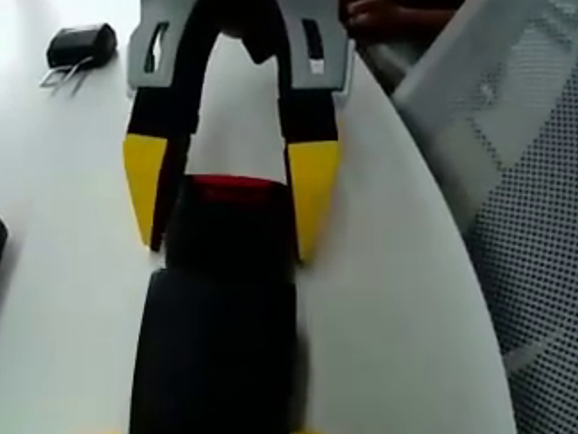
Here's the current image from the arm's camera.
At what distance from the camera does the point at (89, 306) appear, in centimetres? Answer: Approx. 13.7 centimetres
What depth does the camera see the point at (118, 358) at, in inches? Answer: Approx. 5.0 inches
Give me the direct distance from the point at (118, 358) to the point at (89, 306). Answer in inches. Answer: Approx. 1.1 inches
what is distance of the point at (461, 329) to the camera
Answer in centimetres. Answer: Approx. 16.0 centimetres
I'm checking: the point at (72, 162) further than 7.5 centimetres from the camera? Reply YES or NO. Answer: YES
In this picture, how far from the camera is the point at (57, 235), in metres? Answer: Approx. 0.156 metres
